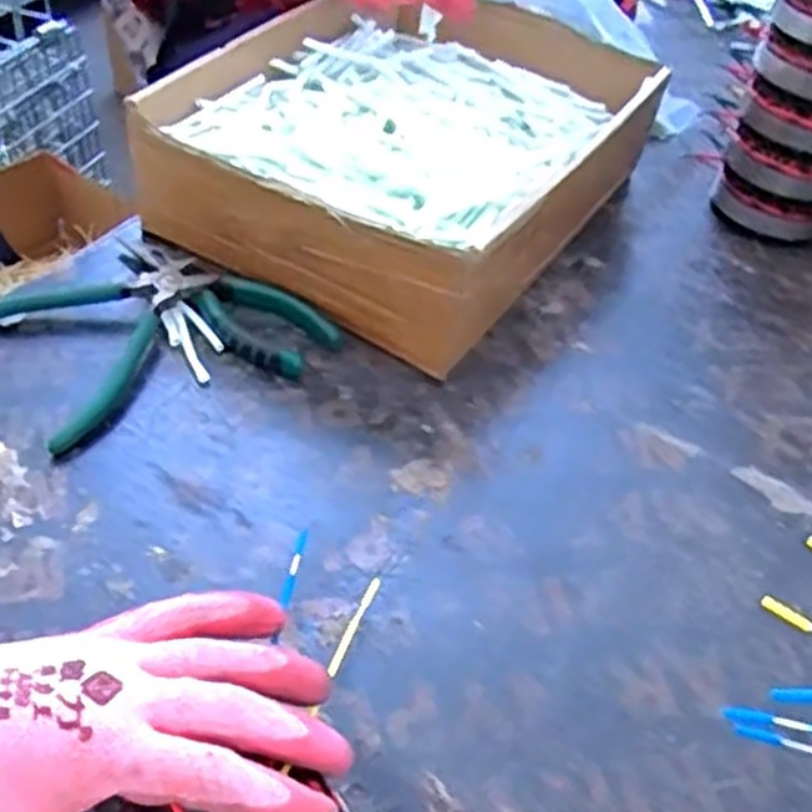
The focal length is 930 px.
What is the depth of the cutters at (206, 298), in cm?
56.0
